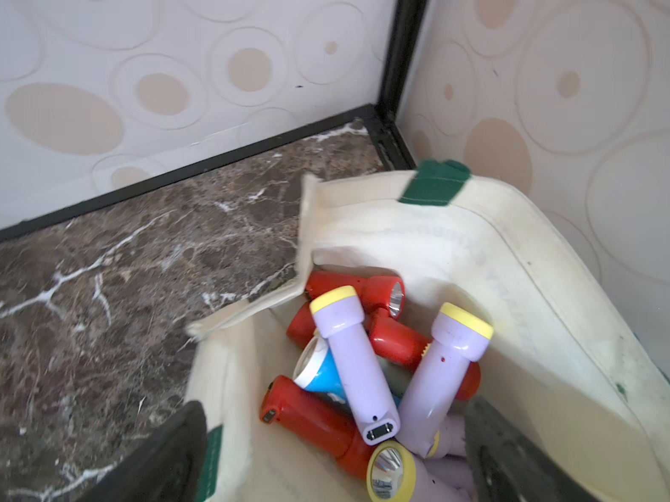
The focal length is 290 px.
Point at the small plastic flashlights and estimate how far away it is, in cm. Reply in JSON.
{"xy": [353, 352], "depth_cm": 24.4}
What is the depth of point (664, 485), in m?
0.152
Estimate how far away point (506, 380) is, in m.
0.259
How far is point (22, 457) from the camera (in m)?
0.328
